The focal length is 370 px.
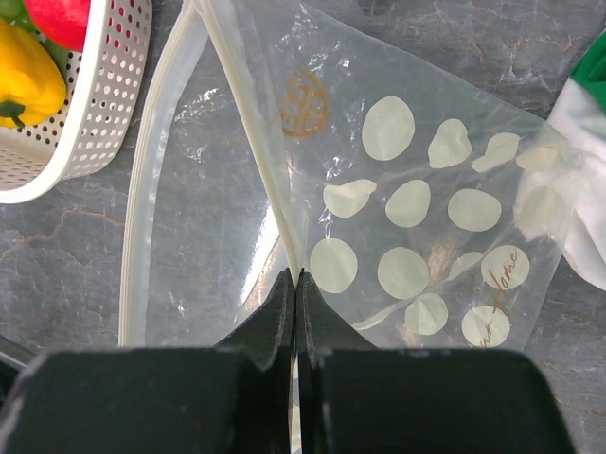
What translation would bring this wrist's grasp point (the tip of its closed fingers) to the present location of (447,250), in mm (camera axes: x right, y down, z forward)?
(115, -3, 138)

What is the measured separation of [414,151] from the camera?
28.4 centimetres

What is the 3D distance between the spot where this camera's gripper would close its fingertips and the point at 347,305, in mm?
171

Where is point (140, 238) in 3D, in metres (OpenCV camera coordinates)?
(-0.153, 0.010, 0.351)

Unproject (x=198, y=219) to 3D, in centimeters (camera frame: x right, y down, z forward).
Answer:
(-9.3, -0.7, 33.7)

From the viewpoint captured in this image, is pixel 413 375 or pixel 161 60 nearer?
pixel 413 375

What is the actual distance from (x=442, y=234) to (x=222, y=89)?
217mm

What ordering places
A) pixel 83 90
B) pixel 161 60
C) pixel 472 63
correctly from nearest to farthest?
pixel 83 90, pixel 472 63, pixel 161 60

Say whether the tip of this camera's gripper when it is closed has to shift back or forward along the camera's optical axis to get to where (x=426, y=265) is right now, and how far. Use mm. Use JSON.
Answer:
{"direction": "forward", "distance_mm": 143}

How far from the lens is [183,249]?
344mm

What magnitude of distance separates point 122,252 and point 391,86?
11.33 inches

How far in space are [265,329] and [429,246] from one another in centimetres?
23.1

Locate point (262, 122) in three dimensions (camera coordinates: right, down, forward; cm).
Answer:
(-3.2, -8.7, 30.6)

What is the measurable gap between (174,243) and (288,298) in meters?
0.26

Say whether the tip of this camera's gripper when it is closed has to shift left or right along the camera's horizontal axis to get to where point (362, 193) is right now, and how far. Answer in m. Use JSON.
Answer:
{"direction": "right", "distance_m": 0.050}

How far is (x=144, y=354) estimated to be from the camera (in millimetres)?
34

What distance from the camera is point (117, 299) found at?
36.9 centimetres

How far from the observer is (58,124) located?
35.4cm

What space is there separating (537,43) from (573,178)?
9.8 centimetres

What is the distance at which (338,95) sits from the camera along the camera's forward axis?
11.43 inches

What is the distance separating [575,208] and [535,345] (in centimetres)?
10.9

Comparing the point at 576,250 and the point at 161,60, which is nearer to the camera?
the point at 576,250

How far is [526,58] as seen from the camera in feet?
0.85

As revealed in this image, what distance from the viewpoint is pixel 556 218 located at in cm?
25.8

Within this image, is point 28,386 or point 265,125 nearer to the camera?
point 28,386

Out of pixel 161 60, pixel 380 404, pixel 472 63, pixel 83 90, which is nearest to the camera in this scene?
pixel 380 404

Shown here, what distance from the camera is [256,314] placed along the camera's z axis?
0.10 meters
